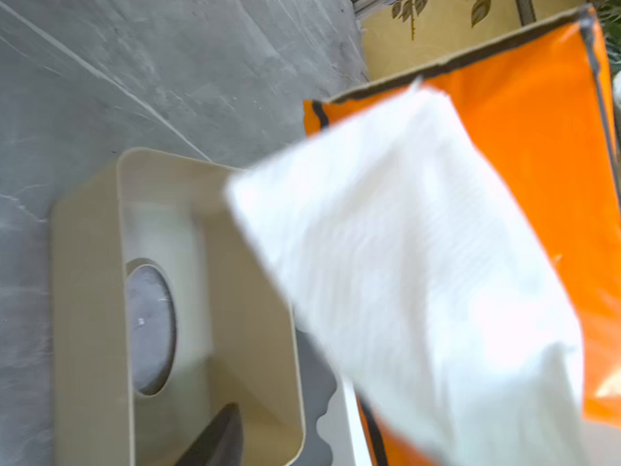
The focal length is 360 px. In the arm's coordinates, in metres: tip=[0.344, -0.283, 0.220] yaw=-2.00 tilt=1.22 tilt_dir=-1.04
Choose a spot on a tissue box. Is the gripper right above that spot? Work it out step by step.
Tissue box: pixel (147, 213)
Spot straight below the gripper: (28, 407)
Gap right in the picture ≈ 0.038 m
Gap up in the picture ≈ 0.124 m
Picture right, in the arm's axes = (cos(yaw), sin(yaw)) = (cos(-2.00), sin(-2.00)) = (-0.416, -0.909)
Picture up, in the arm's axes = (-sin(yaw), cos(yaw)) = (0.909, -0.416)
Move = gap right × picture right + gap up × picture up = 0.038 × (-0.416, -0.909) + 0.124 × (0.909, -0.416) = (0.097, -0.086) m
New position = tip + move = (0.344, -0.283) + (0.097, -0.086) = (0.441, -0.369) m
Distance to move = √(0.097² + (-0.086)²) = 0.130 m
Lined up (within 0.02 m)? 0.130 ≥ 0.02, so no
